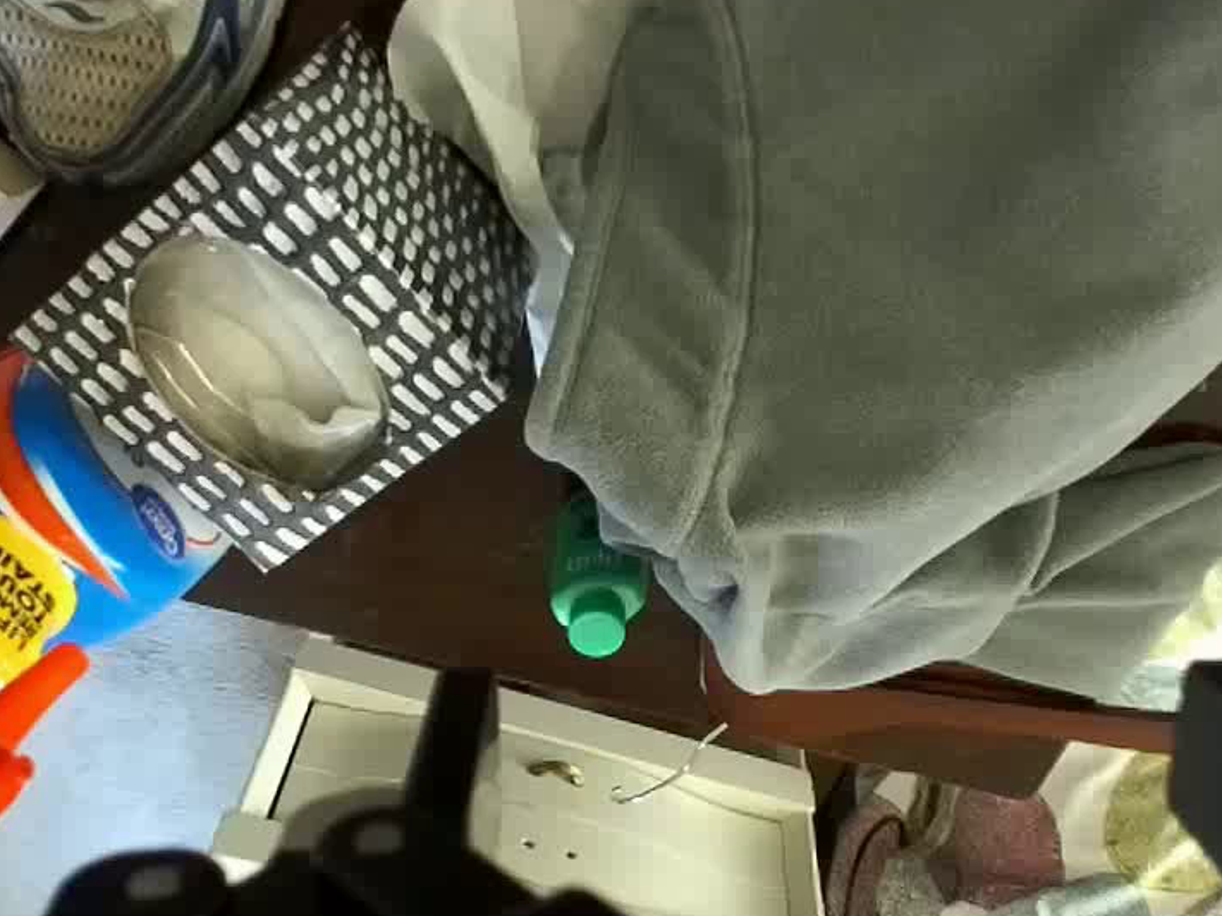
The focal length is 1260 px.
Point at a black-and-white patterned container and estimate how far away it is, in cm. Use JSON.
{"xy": [327, 184], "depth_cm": 37.3}
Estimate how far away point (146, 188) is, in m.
0.47
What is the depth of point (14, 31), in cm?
41.5
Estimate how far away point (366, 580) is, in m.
0.60
